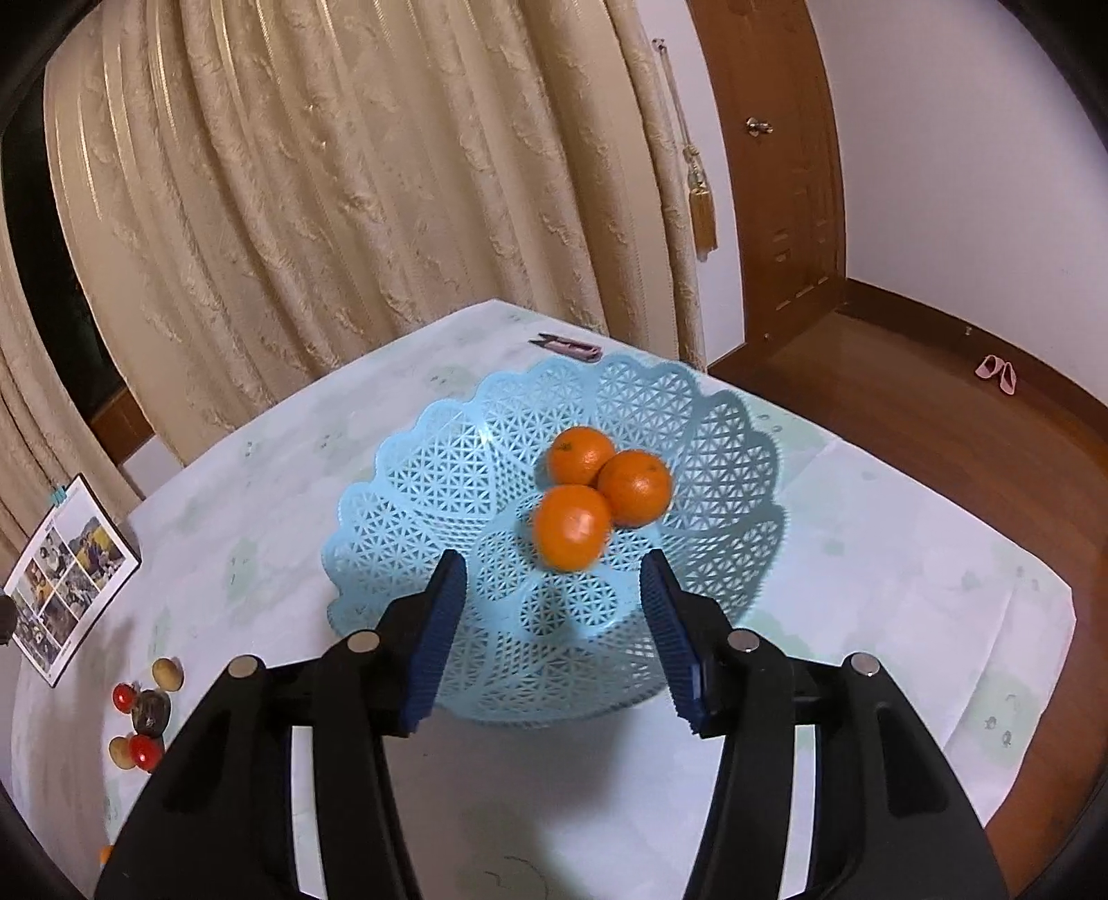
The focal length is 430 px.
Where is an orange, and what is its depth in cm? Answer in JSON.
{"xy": [571, 529], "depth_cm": 19.1}
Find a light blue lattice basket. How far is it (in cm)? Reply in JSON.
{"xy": [548, 648], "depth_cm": 17.5}
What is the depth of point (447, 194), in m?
0.674
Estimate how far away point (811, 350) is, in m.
1.577
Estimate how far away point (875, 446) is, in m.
1.107
